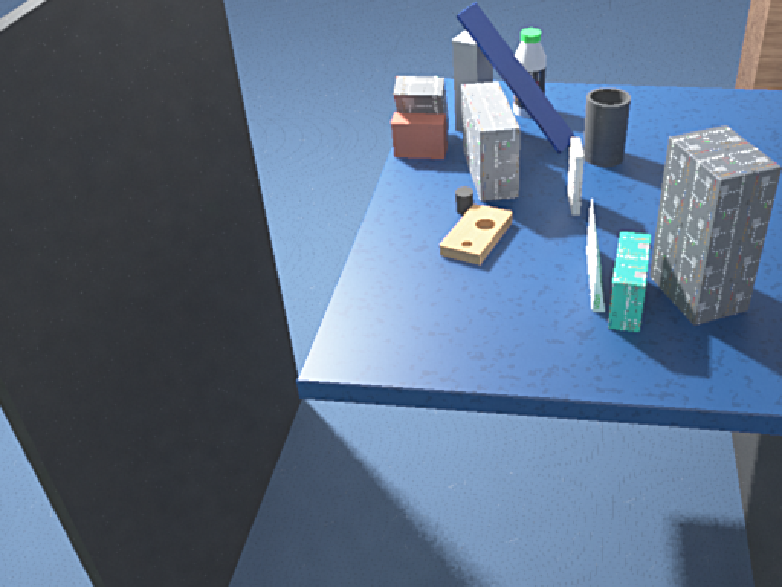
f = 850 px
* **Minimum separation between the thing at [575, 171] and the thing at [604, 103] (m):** 0.089 m
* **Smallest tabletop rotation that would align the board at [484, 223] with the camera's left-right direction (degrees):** 61°
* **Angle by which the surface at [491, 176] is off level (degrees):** 90°
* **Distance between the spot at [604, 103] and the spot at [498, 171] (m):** 0.220 m
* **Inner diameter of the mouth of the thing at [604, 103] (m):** 0.055 m
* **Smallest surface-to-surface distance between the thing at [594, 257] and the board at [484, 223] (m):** 0.115 m
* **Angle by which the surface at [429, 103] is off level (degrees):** 70°
